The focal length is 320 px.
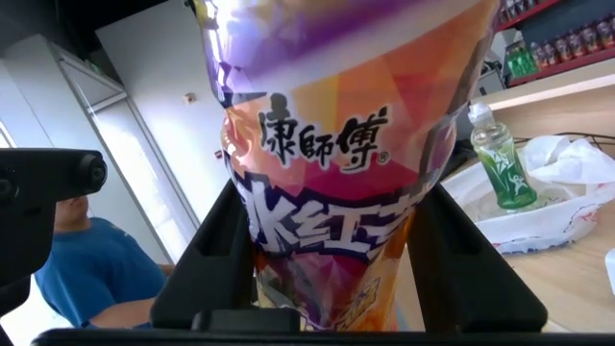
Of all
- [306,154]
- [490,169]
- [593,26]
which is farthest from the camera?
[593,26]

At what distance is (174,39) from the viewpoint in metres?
3.437

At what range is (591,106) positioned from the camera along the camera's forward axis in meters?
0.688

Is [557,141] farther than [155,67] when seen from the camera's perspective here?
No

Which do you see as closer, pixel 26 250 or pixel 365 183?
pixel 365 183

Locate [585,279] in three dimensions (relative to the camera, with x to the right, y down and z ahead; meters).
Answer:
(0.353, 0.137, 0.394)

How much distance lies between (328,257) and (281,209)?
1.9 centimetres

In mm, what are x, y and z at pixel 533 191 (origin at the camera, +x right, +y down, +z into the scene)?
(425, 38, 583)

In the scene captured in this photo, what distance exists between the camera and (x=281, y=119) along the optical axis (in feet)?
0.200

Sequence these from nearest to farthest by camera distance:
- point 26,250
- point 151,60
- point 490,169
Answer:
point 26,250 → point 490,169 → point 151,60

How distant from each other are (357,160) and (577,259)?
527 mm

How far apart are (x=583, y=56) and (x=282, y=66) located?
2.386m

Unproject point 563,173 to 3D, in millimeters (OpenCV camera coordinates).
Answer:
(418, 4, 506)

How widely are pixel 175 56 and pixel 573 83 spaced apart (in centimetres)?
364.5

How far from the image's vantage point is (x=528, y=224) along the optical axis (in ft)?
1.573

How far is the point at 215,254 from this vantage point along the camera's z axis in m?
0.083

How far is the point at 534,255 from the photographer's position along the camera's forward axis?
0.476m

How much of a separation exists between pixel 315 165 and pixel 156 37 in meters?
4.035

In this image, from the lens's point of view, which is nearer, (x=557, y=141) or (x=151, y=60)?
(x=557, y=141)

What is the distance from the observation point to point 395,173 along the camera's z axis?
0.222ft

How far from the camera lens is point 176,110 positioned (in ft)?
11.541

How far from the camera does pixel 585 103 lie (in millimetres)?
698

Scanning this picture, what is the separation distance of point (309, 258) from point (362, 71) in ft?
0.159
